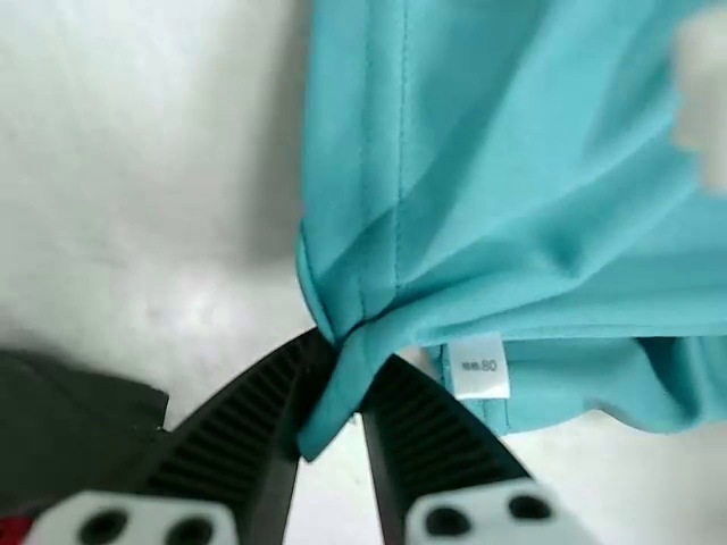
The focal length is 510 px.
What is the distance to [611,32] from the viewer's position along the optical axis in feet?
0.40

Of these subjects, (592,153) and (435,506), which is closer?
(435,506)

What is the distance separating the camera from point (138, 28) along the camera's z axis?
131mm

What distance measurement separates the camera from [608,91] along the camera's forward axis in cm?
12.9

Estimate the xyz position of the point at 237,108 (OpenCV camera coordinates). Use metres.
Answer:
(-0.034, -0.044, 0.139)

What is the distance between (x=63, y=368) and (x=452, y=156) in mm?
146

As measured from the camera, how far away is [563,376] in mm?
158

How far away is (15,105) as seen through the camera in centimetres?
13.8

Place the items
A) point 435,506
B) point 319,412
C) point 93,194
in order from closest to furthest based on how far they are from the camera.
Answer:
point 435,506 → point 319,412 → point 93,194

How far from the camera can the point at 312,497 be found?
0.670ft

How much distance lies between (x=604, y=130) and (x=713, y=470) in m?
0.15

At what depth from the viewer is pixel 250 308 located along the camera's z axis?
0.17 metres

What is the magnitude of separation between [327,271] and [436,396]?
0.148 feet

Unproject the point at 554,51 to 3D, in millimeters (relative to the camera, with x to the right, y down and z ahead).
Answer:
(45, -52, 121)

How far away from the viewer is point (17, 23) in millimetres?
129

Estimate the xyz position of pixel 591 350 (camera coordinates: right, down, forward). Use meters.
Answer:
(0.071, 0.024, 0.159)

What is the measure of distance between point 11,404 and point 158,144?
0.275 feet

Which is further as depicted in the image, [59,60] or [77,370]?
[77,370]

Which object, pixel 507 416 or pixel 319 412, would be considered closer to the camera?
pixel 319 412

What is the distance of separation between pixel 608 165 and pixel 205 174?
11.0 centimetres

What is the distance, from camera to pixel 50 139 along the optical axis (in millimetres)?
143

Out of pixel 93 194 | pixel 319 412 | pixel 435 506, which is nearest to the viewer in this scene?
pixel 435 506

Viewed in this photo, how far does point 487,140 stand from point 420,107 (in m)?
0.02
